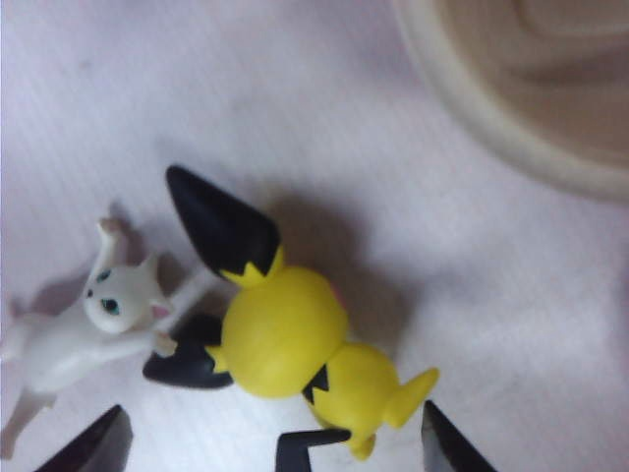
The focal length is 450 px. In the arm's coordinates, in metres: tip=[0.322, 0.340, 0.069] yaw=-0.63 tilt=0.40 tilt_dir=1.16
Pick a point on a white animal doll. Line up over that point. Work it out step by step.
White animal doll: pixel (103, 328)
Spot straight below the gripper: (283, 393)
Offset right in the image ≈ -0.048 m
Offset up in the image ≈ 0.010 m
Image right, in the arm's axes = (cos(yaw), sin(yaw)) = (cos(-0.63), sin(-0.63)) = (0.808, -0.589)
Image up, in the arm's axes = (-sin(yaw), cos(yaw)) = (0.589, 0.808)
Move = offset right × image right + offset up × image up = -0.048 × (0.808, -0.589) + 0.010 × (0.589, 0.808) = (-0.033, 0.036) m
New position = tip + move = (0.322, 0.340) + (-0.033, 0.036) = (0.289, 0.376) m
Distance to move = √((-0.033)² + 0.036²) = 0.049 m
Lined up before the move (within 0.02 m)? 0.049 ≥ 0.02, so no
